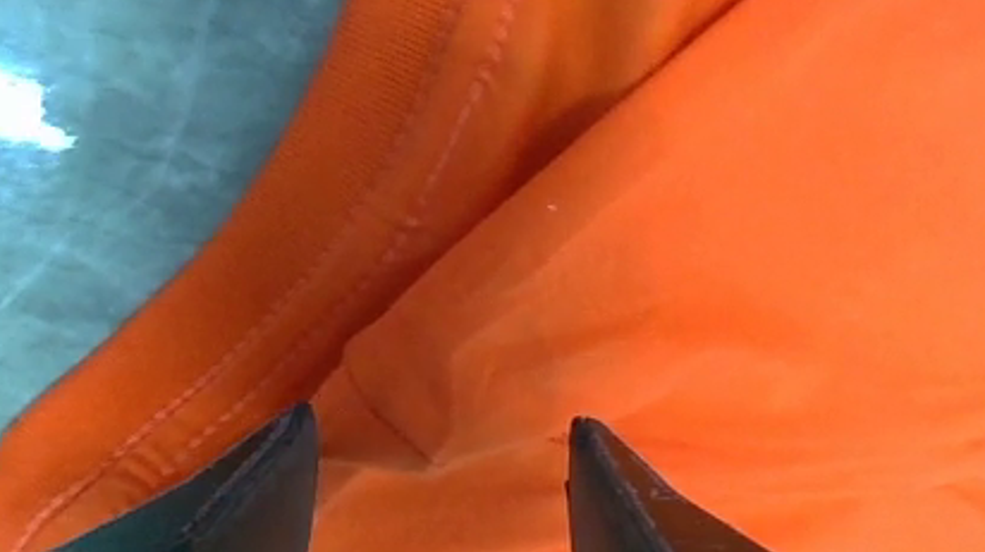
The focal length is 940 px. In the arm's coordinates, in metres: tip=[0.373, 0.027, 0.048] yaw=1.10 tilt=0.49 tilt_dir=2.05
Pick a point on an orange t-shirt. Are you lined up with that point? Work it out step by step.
Orange t-shirt: at (771, 115)
Spot straight below the gripper: (411, 371)
Error right in the picture ≈ 0.071 m
Error up in the picture ≈ 0.039 m
Picture right, in the arm's axes = (cos(yaw), sin(yaw)) = (cos(1.10), sin(1.10)) = (0.454, 0.891)
Picture up, in the arm's axes = (-sin(yaw), cos(yaw)) = (-0.891, 0.454)
Move = error right · picture right + error up · picture up = 0.071 · (0.454, 0.891) + 0.039 · (-0.891, 0.454) = (-0.003, 0.081) m
Target = tip + move = (0.373, 0.027) + (-0.003, 0.081) = (0.370, 0.108) m
Length of the move = √((-0.003)² + 0.081²) = 0.081 m
Lined up (within 0.02 m)? 0.081 ≥ 0.02, so no
